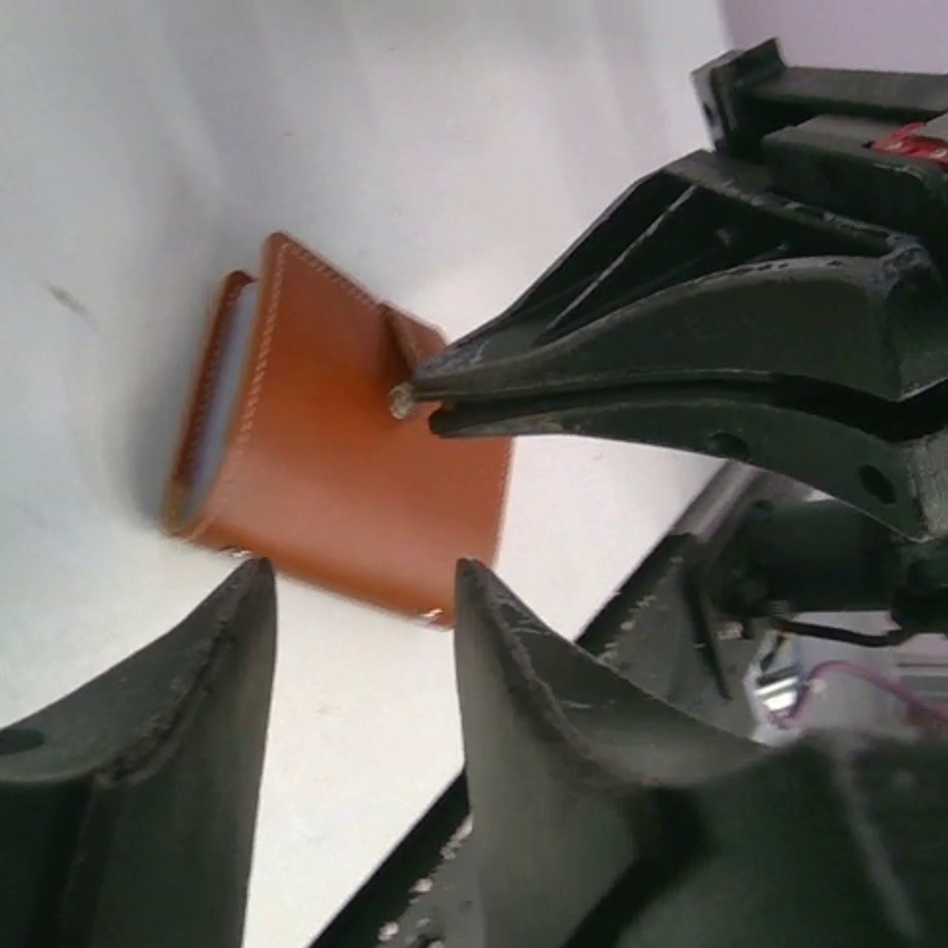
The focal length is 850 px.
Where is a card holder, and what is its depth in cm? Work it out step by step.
Pixel: (316, 482)
Opposite edges: (303, 579), (396, 308)
Size in the image = √((396 - 303)² + (579 - 308)²) = 287 px
Actual size ≈ 7.6 cm
Distance from the camera = focal length × actual size / size in the image = 850 × 7.6 / 287 = 22.5 cm
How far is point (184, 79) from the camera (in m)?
0.219
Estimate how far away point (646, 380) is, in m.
0.172
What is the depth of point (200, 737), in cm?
8.3
